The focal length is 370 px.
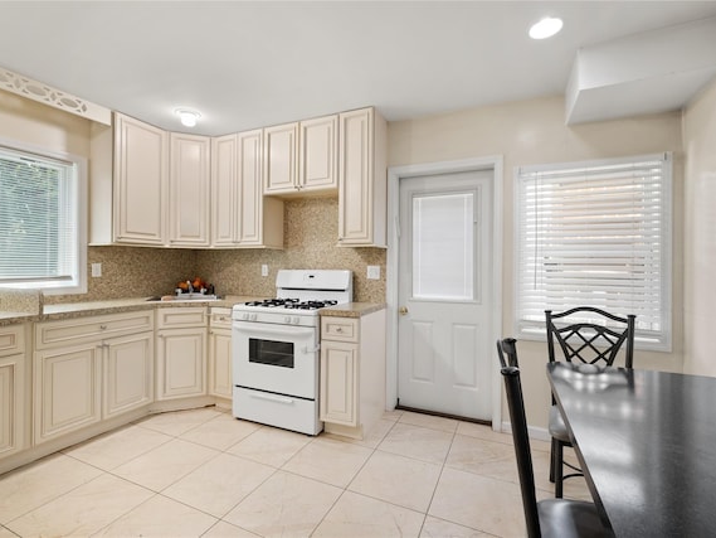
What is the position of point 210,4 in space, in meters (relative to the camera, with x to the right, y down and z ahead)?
(-0.72, -1.29, 1.82)

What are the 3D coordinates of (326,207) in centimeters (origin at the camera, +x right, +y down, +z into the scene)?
(-29, -56, 339)

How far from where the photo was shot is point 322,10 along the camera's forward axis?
6.05ft

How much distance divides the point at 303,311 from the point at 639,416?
198 cm

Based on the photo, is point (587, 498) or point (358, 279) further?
point (358, 279)

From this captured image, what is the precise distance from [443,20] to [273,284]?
2.55 meters

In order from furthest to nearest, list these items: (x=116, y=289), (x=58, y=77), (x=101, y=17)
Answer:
(x=116, y=289) > (x=58, y=77) > (x=101, y=17)

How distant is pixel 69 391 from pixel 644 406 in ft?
10.3

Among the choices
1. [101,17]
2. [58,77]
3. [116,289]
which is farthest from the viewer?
[116,289]

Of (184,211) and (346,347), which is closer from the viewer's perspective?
(346,347)

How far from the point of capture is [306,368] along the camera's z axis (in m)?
2.67

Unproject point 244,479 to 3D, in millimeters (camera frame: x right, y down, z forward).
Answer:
(-654, 1216, 2152)

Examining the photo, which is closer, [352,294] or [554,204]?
[554,204]

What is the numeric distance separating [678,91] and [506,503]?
8.10 ft

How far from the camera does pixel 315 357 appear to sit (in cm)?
266

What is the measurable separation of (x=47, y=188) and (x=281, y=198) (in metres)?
1.76

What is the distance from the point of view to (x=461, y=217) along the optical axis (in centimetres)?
300

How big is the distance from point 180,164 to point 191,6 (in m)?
1.73

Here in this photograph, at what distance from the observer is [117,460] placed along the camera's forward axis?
2.35 meters

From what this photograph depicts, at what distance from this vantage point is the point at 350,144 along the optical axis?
9.57 feet

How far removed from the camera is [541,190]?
8.62 feet

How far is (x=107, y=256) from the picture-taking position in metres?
3.16

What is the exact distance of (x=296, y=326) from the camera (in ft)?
8.81
